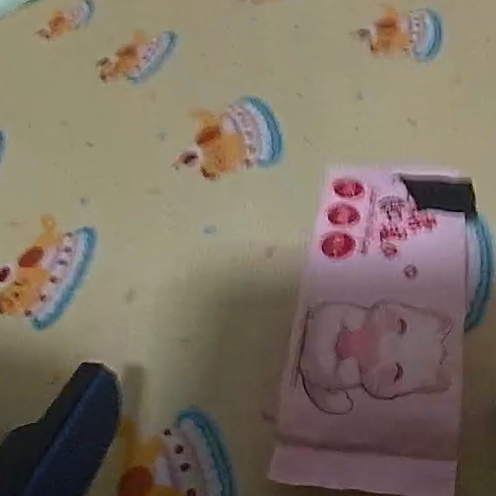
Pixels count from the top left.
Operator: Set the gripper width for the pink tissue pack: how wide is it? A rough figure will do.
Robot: 39mm or so.
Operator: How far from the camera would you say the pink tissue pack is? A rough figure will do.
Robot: It's roughly 113mm from the lens.
